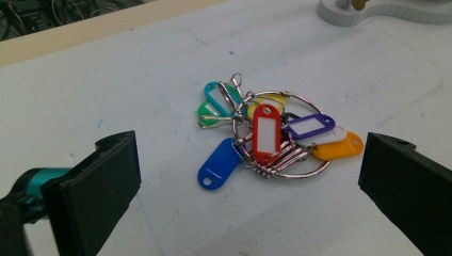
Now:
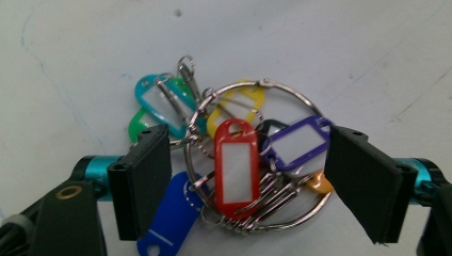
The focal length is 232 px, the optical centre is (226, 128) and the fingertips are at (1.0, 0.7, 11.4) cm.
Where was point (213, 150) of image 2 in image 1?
[252, 123]
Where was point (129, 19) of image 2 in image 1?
[201, 54]
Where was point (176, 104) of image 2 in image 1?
[229, 98]
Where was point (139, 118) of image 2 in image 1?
[204, 106]
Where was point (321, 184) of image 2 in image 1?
[323, 154]
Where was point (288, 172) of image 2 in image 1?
[299, 141]
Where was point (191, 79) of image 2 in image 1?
[239, 87]
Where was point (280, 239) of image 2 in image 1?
[294, 187]
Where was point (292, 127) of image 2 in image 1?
[303, 118]
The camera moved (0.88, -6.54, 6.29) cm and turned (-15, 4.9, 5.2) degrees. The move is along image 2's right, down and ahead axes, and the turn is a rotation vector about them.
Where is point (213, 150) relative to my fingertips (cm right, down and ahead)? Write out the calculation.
In image 1: (252, 123)
Lens distortion: small
Without the rotation = (252, 123) rotated by (15, -4.9, -5.2) degrees = (229, 59)
Parallax in y = 59 - 150 = -91 px
Pixels from centre = 59 - 128 = -69 px
Depth = (focal length × move down - pixels from centre × move ahead) / parallax = (232 × (-6.54) - (-69) × 6.29) / (-91) = (-1517.28 - (-434.01)) / (-91) = -1083.27 / (-91) = 11.9 cm
Right of the camera = (x - centre x) × depth / focal length = (213 - 226) × 11.9 / 232 = -0.7 cm
Down from the camera = (y - centre y) × depth / focal length = (150 - 128) × 11.9 / 232 = 1.1 cm
From the fingertips = (right, down, depth) - fingertips = (-0.7, 1.1, 11.9) - (1.0, 0.7, 11.4) = (-1.7, 0.4, 0.5) cm
If I closed now, would that point be between the fingertips? yes
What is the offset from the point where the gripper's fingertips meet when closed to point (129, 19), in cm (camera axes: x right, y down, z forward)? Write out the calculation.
In image 1: (201, 54)
Lens distortion: small
Without the rotation = (201, 54) rotated by (15, -4.9, -5.2) degrees = (165, -19)
Parallax in y = -19 - 19 = -38 px
Pixels from centre = -19 - 128 = -147 px
Depth = (focal length × move down - pixels from centre × move ahead) / parallax = (232 × (-6.54) - (-147) × 6.29) / (-38) = (-1517.28 - (-924.63)) / (-38) = -592.65 / (-38) = 15.6 cm
Right of the camera = (x - centre x) × depth / focal length = (129 - 226) × 15.6 / 232 = -6.5 cm
Down from the camera = (y - centre y) × depth / focal length = (19 - 128) × 15.6 / 232 = -7.3 cm
From the fingertips = (right, down, depth) - fingertips = (-6.5, -7.3, 15.6) - (1.0, 0.7, 11.4) = (-7.5, -8.0, 4.2) cm
If I closed now, would that point be between the fingertips? no
